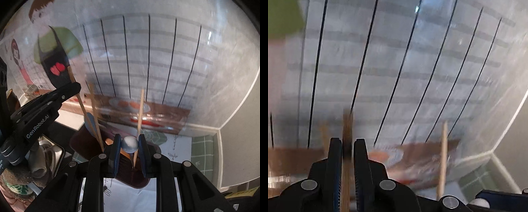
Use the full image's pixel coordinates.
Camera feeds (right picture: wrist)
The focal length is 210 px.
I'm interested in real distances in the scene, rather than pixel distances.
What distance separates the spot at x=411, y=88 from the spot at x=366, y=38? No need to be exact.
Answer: approximately 0.08m
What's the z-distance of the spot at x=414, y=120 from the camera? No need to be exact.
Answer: approximately 0.26m
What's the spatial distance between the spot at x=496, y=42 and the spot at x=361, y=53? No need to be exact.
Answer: approximately 0.18m
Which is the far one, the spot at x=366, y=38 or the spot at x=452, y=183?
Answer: the spot at x=452, y=183
